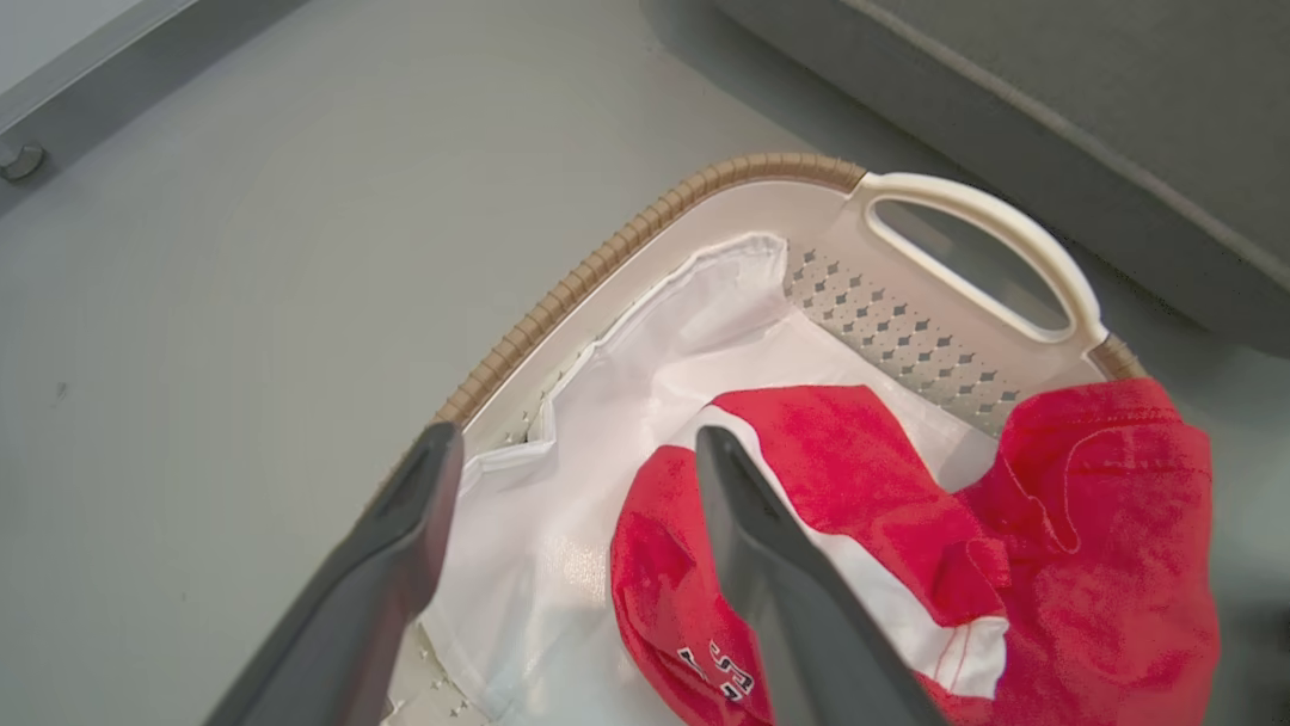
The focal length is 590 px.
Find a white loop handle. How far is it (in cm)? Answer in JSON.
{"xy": [952, 198], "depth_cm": 21.7}
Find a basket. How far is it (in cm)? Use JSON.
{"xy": [926, 326], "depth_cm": 25.5}
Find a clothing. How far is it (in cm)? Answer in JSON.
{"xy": [1064, 547], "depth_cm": 19.6}
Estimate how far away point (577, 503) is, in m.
0.29
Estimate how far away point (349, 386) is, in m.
0.36
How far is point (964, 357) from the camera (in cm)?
24.9
